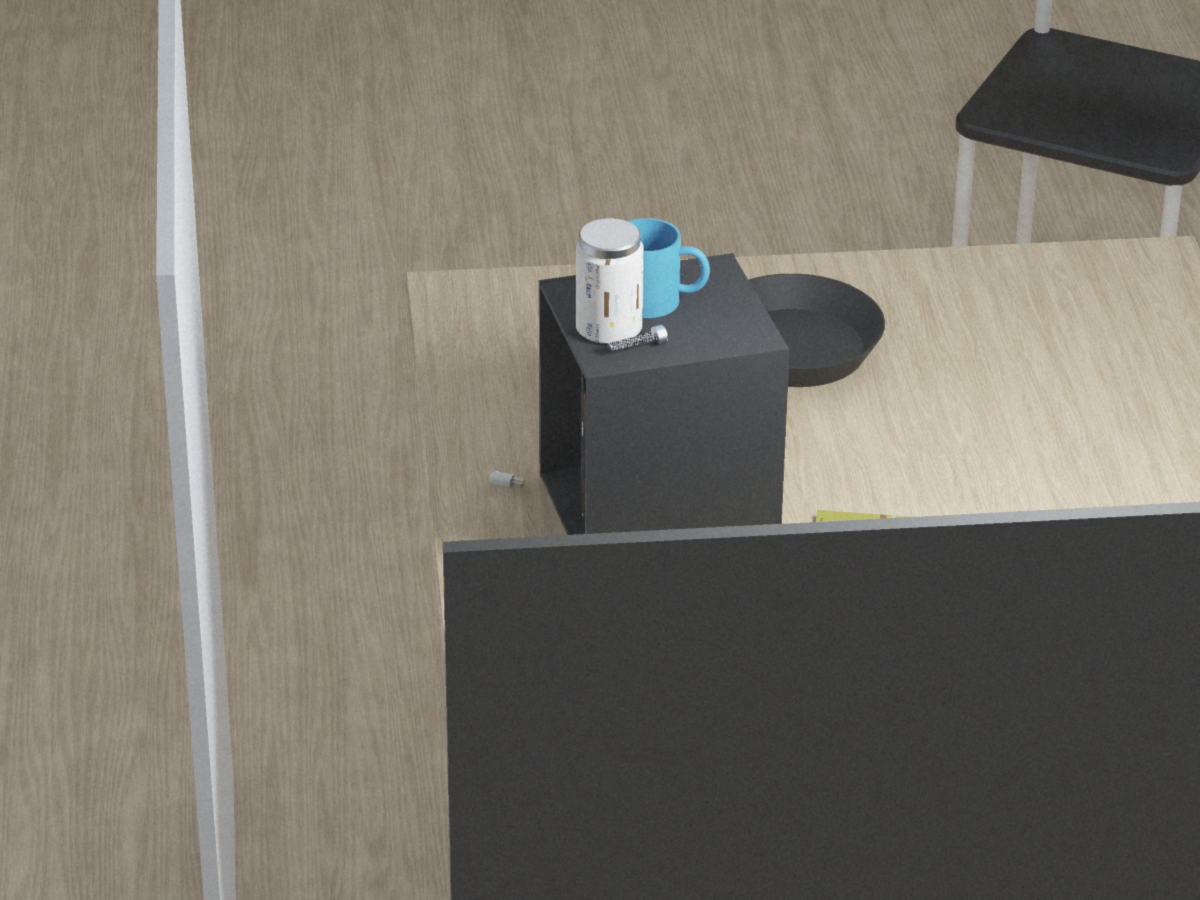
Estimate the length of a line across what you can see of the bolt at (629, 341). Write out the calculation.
Physical size ≈ 7.5 cm
Edge pixels: (607, 347), (666, 333)
Size in the image = √((666 − 607)² + (347 − 333)²) = 61 px
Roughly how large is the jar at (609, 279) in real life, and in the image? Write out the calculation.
Physical size ≈ 14.7 cm
Edge pixels: (609, 219), (609, 342)
Size in the image = 342 − 219 = 123 px
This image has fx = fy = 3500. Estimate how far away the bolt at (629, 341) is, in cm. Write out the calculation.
Distance from the camera = focal length × physical size ÷ size in the image = 3500 × 7.5 ÷ 61 = 430.3 cm
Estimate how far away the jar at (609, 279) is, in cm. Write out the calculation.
Distance from the camera = focal length × physical size ÷ size in the image = 3500 × 14.7 ÷ 123 = 418.3 cm
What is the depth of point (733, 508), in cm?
430.2
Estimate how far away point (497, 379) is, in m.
4.663
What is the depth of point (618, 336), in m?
4.185
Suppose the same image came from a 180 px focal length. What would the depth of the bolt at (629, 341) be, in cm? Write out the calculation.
Distance from the camera = focal length × physical size ÷ size in the image = 180 × 7.5 ÷ 61 = 22.1 cm
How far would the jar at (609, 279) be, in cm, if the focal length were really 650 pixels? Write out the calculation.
Distance from the camera = focal length × physical size ÷ size in the image = 650 × 14.7 ÷ 123 = 77.7 cm
